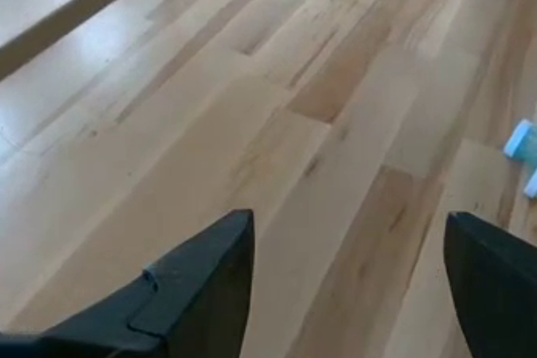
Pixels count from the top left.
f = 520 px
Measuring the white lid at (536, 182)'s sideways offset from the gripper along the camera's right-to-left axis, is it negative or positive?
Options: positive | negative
negative

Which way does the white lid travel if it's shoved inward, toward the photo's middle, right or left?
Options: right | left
left

